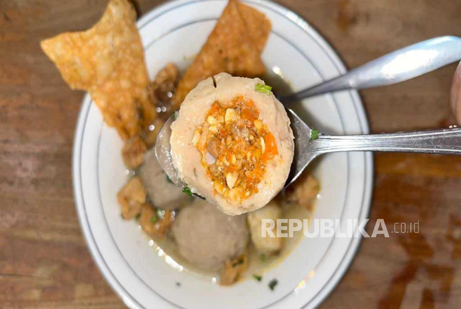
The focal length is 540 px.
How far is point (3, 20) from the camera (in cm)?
30.3
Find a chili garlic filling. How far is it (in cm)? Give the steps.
Location: (234, 148)
Opposite edges: (231, 100), (239, 200)
Size in pixels = sqrt((239 - 231)**2 + (200 - 100)**2) = 100 px
Actual size ~ 4.4 cm
Distance from the camera = focal length * actual size / size in pixels = 540 * 4.4 / 100 = 23.8 cm
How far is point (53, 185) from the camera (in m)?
0.304
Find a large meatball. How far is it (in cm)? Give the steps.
Location: (233, 143)
Opposite edges: (218, 74), (247, 211)
Size in pixels = sqrt((247 - 218)**2 + (211 - 74)**2) = 140 px
Actual size ~ 6.3 cm
Distance from the camera = focal length * actual size / size in pixels = 540 * 6.3 / 140 = 24.3 cm
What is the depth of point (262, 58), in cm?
29.9
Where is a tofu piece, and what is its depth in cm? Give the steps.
Location: (257, 228)
Opposite edges: (264, 206), (266, 253)
Size in pixels = sqrt((266 - 264)**2 + (253 - 206)**2) = 47 px
Actual size ~ 2.7 cm
Distance from the camera = focal length * actual size / size in pixels = 540 * 2.7 / 47 = 31.0 cm
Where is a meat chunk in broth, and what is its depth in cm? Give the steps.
Location: (131, 198)
Opposite edges: (126, 219), (137, 177)
Size in pixels = sqrt((137 - 126)**2 + (219 - 177)**2) = 43 px
Actual size ~ 2.4 cm
Distance from the camera = focal length * actual size / size in pixels = 540 * 2.4 / 43 = 30.1 cm
